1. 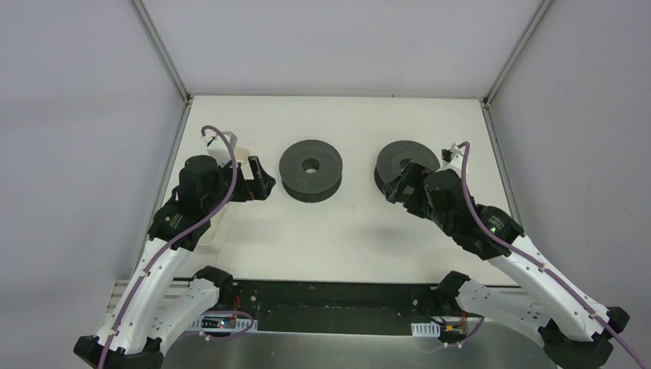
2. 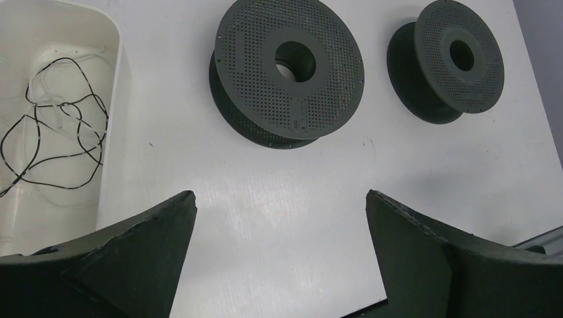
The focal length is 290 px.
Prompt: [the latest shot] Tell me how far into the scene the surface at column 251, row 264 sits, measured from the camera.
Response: 14.4 inches

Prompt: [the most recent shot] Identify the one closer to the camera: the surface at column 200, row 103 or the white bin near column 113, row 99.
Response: The white bin near column 113, row 99

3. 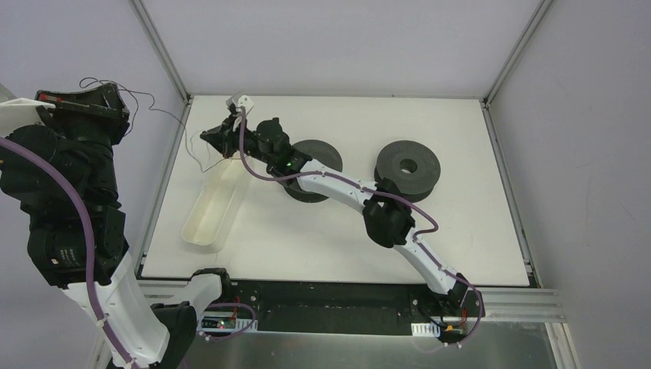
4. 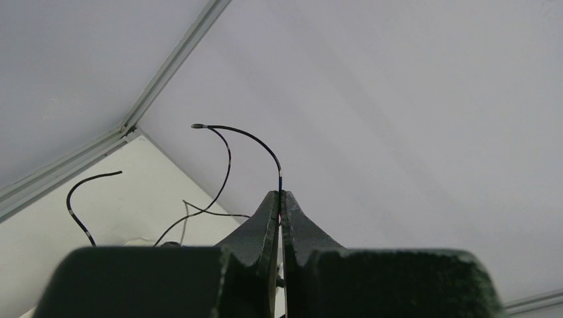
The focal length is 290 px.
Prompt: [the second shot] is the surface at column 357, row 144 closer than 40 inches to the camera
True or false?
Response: True

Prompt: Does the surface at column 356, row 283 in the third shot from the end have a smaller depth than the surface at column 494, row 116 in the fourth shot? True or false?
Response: True

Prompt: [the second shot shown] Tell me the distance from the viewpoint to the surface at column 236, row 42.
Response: 12.9 inches

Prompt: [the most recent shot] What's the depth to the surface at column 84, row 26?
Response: 15.8 inches

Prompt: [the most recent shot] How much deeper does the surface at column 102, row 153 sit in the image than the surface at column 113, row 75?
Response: 6.8 inches

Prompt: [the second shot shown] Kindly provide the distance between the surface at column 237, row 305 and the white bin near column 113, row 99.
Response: 10.6 inches

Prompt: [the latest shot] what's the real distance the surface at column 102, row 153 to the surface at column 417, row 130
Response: 31.2 inches

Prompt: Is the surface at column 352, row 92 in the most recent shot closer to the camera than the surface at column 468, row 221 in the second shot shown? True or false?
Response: False

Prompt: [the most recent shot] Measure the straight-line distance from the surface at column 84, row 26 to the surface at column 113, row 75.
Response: 7.5 inches

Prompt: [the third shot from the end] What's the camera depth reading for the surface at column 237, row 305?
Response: 13.9 inches

